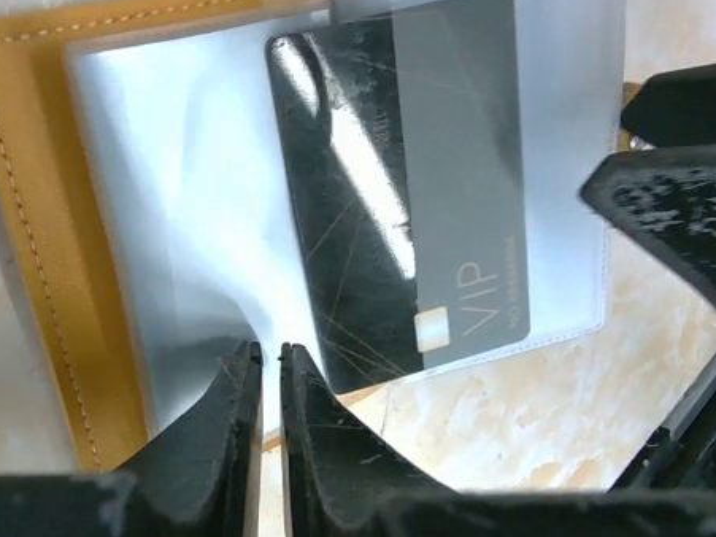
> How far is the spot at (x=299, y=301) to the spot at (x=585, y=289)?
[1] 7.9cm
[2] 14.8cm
1
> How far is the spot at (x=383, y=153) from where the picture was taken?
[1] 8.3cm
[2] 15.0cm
2
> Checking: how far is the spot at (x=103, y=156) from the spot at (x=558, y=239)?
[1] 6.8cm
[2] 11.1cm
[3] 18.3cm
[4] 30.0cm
2
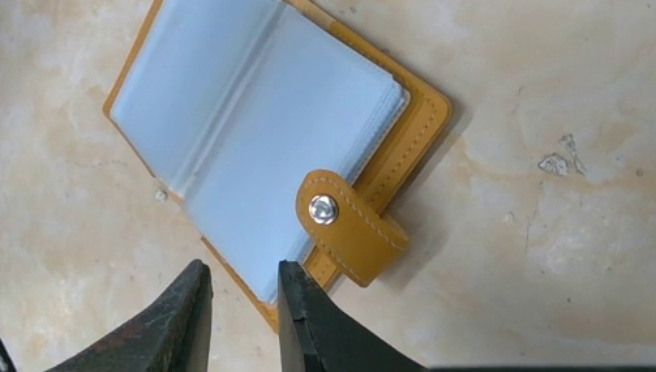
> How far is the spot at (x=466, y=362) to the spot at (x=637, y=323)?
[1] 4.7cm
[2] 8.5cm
1
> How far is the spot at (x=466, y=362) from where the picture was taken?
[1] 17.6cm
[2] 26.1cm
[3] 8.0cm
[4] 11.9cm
1
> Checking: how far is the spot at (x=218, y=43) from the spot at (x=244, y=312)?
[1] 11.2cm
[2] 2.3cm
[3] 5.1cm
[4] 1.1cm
1
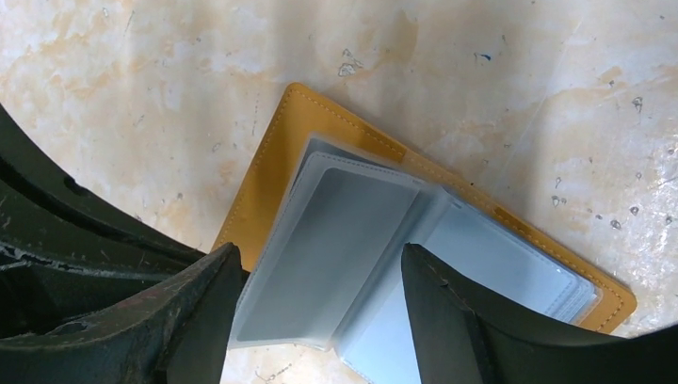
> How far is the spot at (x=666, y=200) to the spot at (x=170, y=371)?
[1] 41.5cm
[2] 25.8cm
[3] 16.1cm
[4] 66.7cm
3
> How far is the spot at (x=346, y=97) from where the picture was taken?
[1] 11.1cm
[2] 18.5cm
2
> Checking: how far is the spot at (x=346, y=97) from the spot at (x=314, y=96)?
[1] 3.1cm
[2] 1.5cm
2
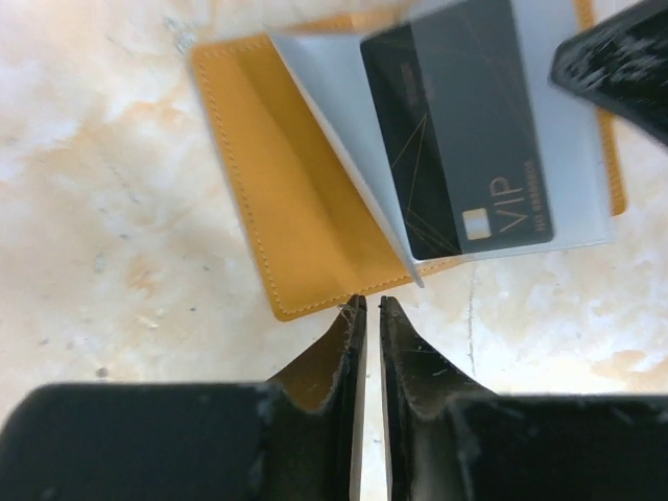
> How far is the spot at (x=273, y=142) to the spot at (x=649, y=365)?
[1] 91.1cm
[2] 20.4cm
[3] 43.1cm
2
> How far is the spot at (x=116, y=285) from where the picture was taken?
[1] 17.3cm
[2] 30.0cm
1
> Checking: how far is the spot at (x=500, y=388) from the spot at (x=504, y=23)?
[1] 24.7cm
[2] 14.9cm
2
